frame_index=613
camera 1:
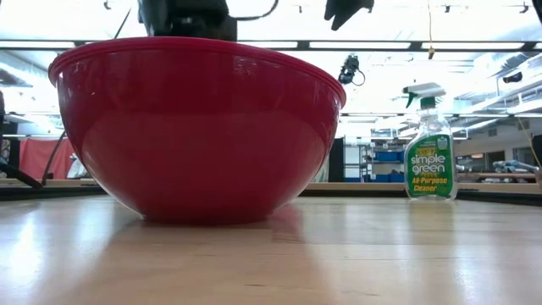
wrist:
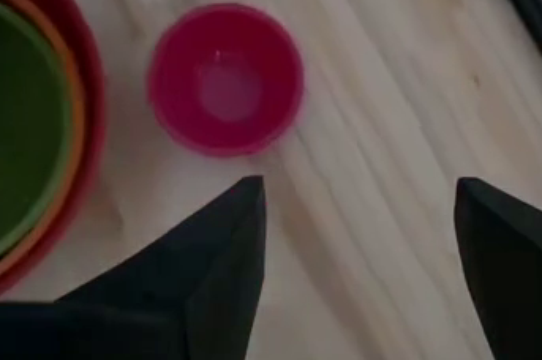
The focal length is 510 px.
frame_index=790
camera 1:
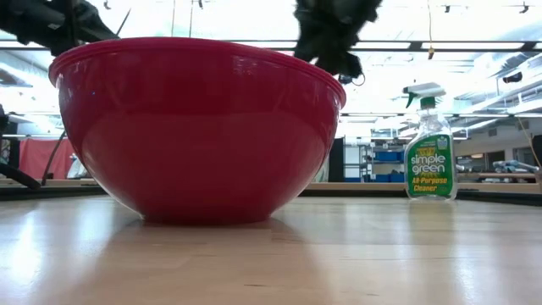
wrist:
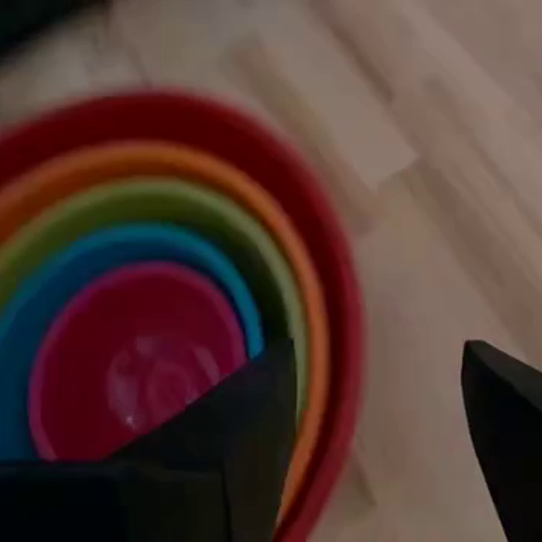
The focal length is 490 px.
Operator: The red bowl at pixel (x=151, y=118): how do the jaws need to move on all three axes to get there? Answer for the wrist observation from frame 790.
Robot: 106 mm left, 42 mm up and 171 mm forward
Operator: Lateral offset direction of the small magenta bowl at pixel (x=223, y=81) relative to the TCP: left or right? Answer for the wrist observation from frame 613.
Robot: Left
